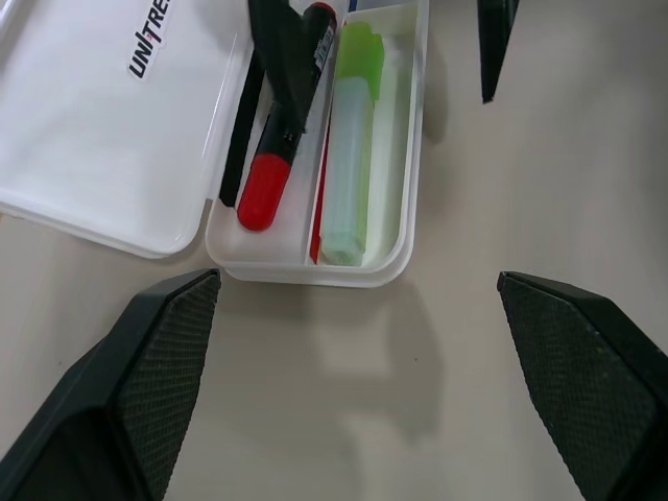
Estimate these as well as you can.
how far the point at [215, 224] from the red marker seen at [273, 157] Just about 3.6 cm.
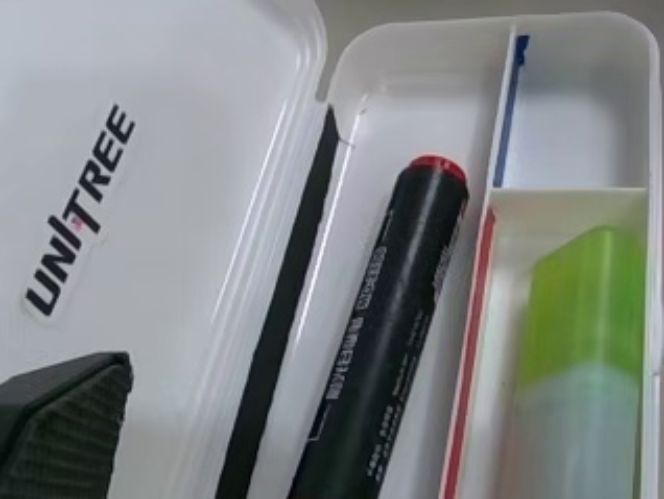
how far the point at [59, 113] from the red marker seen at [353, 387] Just about 7.4 cm.
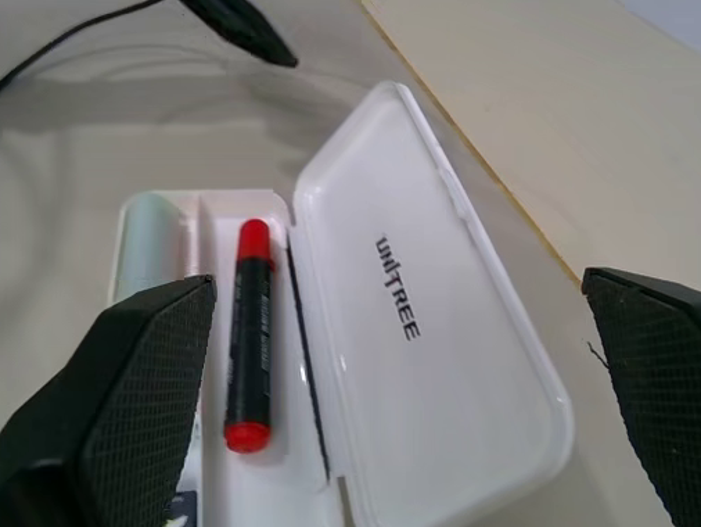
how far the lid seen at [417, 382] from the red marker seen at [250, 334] Just about 7.5 cm.
